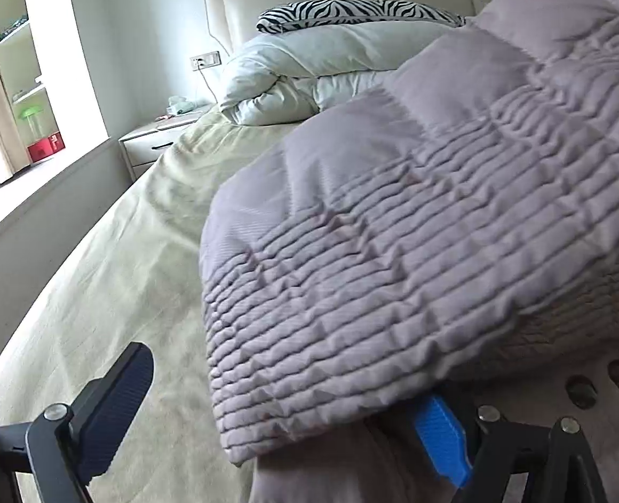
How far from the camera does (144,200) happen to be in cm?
46.2

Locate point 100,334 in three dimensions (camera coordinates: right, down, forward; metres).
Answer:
(-0.182, 0.075, 0.239)

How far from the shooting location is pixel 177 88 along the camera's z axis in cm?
159.3

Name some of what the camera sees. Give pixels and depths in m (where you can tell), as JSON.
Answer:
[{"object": "nightstand", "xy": [152, 145], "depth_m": 1.422}, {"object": "lifted quilted sleeve", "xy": [430, 225]}, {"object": "cream sheet", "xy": [120, 257], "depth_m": 0.336}]

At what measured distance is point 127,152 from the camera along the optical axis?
1434 millimetres

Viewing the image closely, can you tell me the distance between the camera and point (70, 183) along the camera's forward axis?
106.9 centimetres

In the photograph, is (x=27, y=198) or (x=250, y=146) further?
(x=27, y=198)

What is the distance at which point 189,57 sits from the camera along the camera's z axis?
148.7 cm

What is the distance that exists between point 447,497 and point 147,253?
0.35m

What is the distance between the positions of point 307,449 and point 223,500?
6.0 cm

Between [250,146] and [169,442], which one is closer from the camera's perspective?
[169,442]

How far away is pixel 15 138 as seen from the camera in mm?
1241

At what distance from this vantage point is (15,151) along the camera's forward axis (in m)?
1.27

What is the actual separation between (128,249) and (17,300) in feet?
2.78

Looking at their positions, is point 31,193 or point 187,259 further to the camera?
point 31,193

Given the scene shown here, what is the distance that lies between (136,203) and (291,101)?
47.2 cm

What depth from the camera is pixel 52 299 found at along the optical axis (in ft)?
0.94

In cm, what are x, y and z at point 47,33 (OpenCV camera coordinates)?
(-130.5, -114.9, 98.2)
